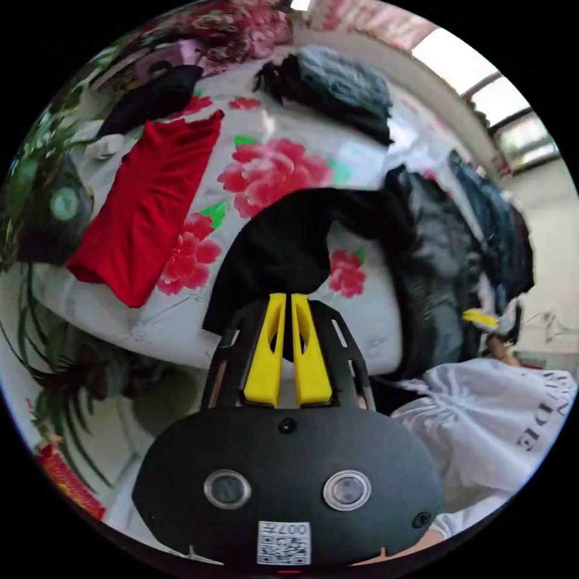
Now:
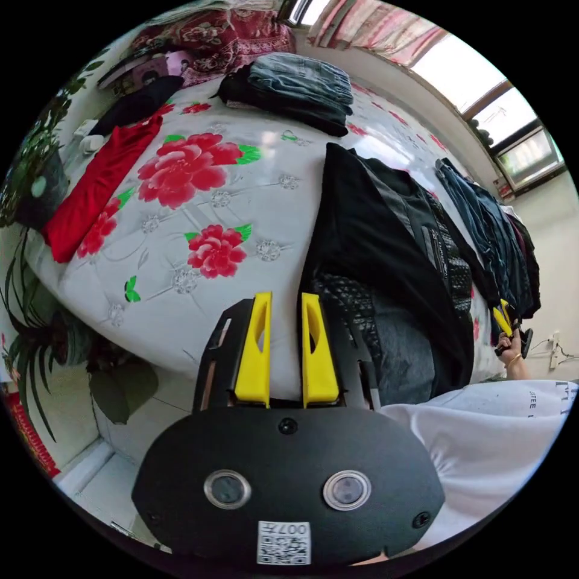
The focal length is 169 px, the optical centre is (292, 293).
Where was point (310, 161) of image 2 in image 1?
[378, 176]
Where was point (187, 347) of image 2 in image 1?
hidden
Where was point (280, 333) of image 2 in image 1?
[390, 323]
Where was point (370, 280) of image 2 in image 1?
[429, 280]
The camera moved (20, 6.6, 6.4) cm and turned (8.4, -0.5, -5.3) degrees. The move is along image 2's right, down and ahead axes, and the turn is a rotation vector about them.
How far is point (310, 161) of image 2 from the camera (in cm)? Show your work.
In image 1: (378, 176)
Lens distortion: too large to triangulate
Depth ≈ 28.8 cm
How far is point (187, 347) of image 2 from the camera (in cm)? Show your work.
In image 1: hidden, so can't triangulate
Depth ≈ 18.8 cm
